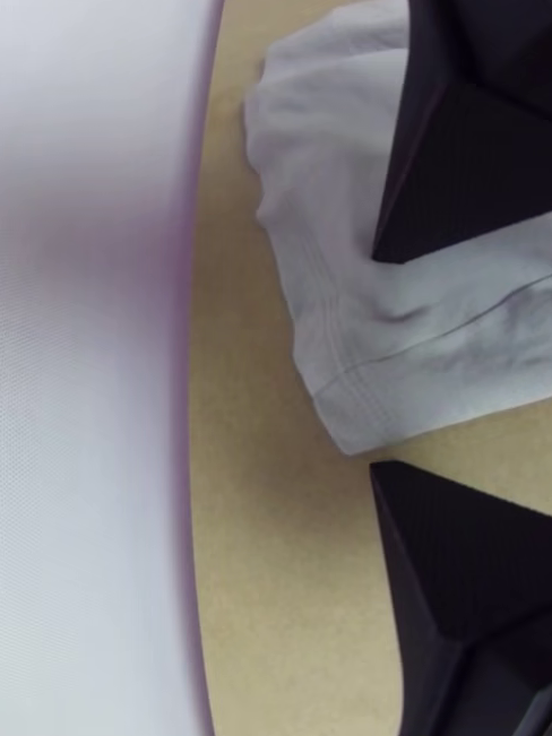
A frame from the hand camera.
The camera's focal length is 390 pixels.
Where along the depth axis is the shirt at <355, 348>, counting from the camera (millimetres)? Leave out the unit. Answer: 123
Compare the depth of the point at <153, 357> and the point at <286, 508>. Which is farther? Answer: point at <153, 357>
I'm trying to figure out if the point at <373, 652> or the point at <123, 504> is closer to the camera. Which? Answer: point at <373, 652>
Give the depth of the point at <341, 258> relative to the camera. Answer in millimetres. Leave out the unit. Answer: 129
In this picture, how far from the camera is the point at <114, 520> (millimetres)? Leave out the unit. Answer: 120
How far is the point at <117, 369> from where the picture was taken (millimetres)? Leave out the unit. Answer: 136
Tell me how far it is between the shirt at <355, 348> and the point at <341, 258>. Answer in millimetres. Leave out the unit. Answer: 32
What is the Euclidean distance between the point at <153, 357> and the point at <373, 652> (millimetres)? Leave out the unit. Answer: 139
